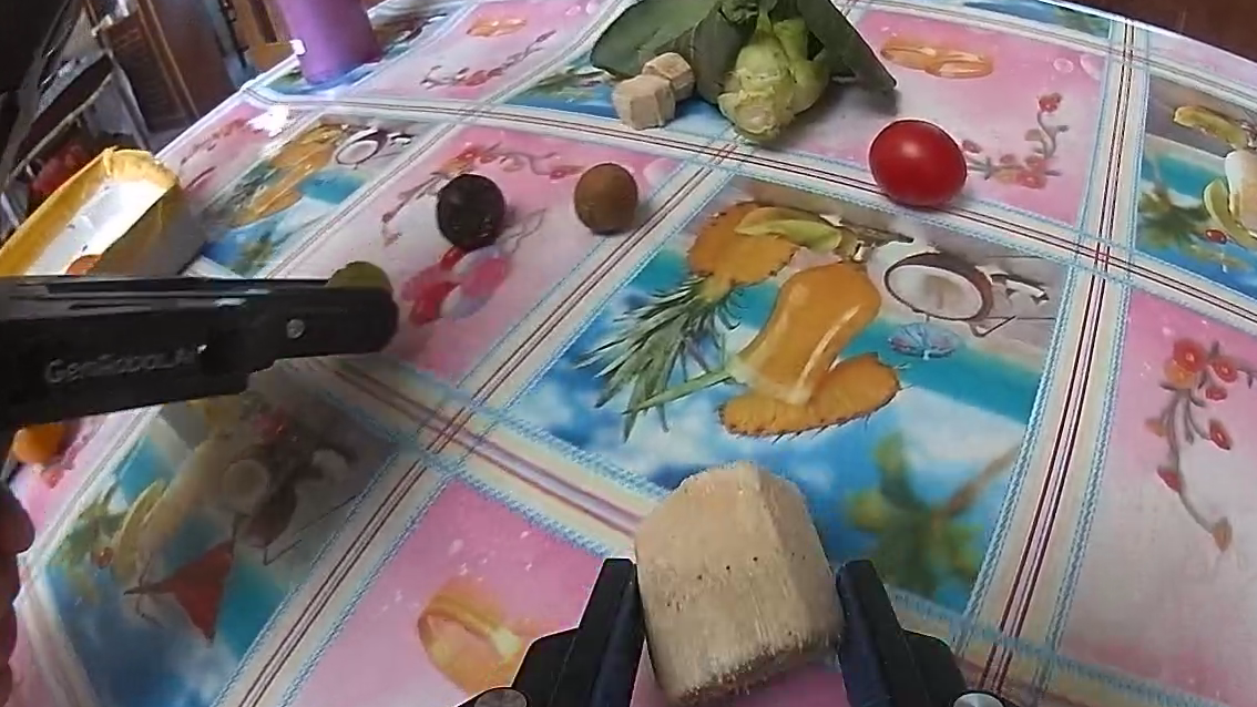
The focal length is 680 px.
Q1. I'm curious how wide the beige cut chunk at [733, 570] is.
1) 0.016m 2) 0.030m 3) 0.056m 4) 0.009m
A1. 2

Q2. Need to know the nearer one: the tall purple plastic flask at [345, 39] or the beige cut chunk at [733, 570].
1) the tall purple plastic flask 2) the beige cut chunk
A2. 2

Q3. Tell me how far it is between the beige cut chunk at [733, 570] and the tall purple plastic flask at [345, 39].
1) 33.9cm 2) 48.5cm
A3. 2

